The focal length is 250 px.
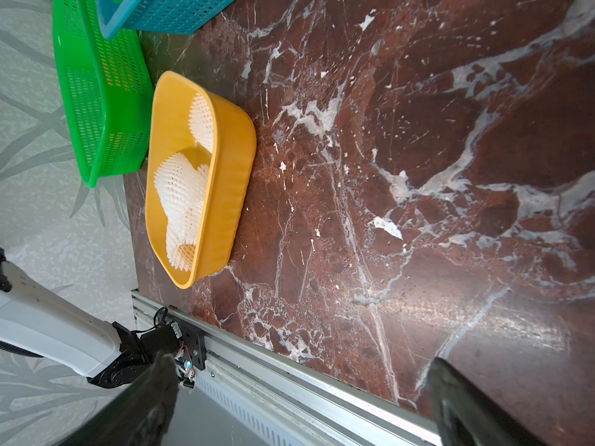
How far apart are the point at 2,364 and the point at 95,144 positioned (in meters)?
0.495

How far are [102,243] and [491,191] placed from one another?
0.842 meters

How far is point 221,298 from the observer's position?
0.404 metres

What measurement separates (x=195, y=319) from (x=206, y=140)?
0.322 meters

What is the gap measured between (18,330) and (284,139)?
14.42 inches

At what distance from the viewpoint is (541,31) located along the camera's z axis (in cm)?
14.2

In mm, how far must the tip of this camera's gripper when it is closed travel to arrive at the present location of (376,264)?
147

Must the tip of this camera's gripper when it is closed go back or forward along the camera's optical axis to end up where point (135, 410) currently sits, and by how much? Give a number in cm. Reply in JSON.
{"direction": "back", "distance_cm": 2.3}

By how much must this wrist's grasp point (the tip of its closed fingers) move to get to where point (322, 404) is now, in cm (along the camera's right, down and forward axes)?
(2.7, 14.0, 18.8)

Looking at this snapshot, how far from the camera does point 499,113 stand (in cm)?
15.8

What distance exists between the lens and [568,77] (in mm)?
137

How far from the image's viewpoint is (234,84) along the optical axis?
12.86 inches

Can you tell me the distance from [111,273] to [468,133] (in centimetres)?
84.5

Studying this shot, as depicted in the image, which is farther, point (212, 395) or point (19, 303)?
point (212, 395)

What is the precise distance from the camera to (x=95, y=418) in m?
0.068

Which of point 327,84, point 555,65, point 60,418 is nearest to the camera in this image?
point 555,65

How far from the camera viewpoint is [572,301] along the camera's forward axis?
0.145 metres

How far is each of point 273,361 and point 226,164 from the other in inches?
9.52

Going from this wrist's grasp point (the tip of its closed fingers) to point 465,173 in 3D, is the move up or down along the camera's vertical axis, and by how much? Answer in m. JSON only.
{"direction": "up", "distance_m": 0.083}

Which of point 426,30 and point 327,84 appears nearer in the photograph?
point 426,30

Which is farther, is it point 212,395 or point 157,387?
point 212,395

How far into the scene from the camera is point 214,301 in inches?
16.59

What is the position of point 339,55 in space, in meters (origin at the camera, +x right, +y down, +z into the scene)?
(0.038, -0.140, 0.225)

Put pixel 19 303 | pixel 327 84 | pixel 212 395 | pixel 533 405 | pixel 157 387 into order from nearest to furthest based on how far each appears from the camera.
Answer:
pixel 157 387 < pixel 533 405 < pixel 327 84 < pixel 19 303 < pixel 212 395

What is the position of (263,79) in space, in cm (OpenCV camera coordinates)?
(-4.0, -15.4, 29.0)

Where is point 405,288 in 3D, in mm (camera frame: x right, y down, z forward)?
(90, 51, 208)

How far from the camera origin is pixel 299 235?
280 mm
